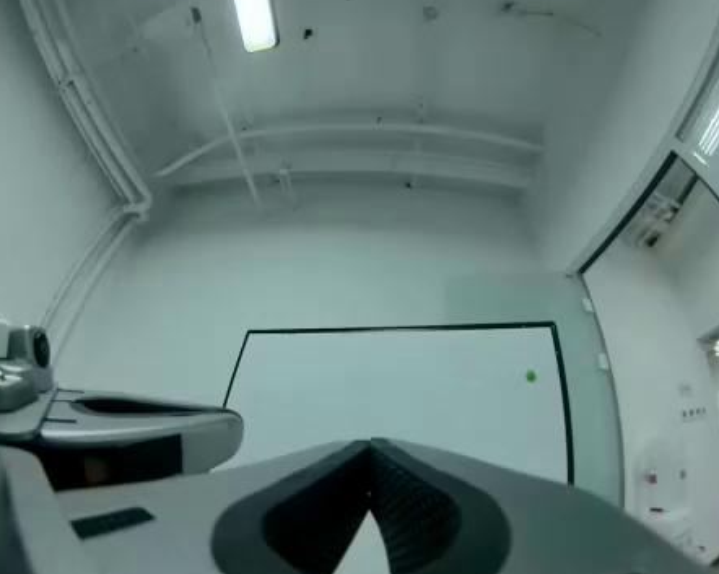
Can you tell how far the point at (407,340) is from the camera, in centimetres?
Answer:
76.3 centimetres
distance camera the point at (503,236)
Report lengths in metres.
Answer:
1.897 metres
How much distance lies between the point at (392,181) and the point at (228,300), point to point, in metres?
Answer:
1.828 metres
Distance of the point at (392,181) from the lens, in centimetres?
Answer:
234.4 centimetres
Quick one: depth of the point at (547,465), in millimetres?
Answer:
419 millimetres
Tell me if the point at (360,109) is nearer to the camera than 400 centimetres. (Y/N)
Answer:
Y
